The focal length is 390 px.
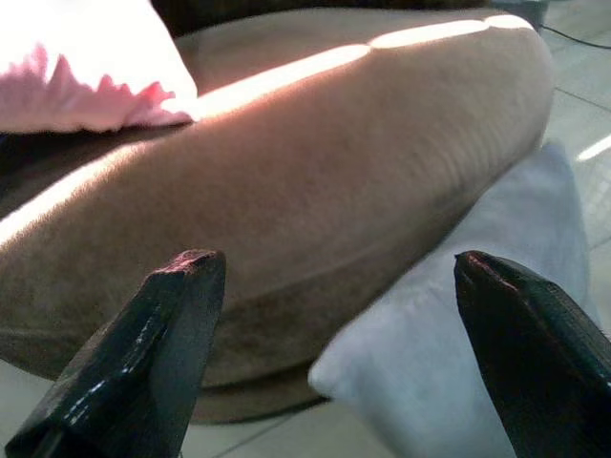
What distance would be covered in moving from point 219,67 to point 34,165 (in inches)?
8.20

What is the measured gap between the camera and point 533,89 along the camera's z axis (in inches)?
15.47

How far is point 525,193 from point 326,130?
0.17m

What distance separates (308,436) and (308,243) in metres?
0.36

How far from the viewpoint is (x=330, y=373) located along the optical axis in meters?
0.25

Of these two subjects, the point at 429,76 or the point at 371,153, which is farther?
the point at 429,76

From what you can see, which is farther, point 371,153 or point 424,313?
point 371,153

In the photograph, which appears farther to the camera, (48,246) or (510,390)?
(48,246)

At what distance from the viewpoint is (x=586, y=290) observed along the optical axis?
0.907ft

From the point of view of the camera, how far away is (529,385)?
0.235 ft

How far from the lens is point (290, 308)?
0.32 m

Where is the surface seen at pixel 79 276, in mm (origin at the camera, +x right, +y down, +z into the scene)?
(-167, 33, 285)

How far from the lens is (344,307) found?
0.33 m

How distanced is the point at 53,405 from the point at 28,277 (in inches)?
11.55

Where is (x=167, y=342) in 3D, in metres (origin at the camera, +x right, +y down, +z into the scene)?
(-0.023, 0.019, 0.065)

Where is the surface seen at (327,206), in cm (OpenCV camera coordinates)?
(1.6, -1.8, 29.8)

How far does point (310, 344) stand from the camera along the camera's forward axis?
0.36 meters

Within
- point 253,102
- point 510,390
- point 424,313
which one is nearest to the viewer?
point 510,390

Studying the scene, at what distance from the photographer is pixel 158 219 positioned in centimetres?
29.4

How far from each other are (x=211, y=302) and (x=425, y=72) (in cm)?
36.0

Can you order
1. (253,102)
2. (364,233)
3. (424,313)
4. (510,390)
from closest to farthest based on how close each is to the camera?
(510,390)
(424,313)
(364,233)
(253,102)

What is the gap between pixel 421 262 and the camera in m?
0.31

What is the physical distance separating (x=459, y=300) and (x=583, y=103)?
1.11m
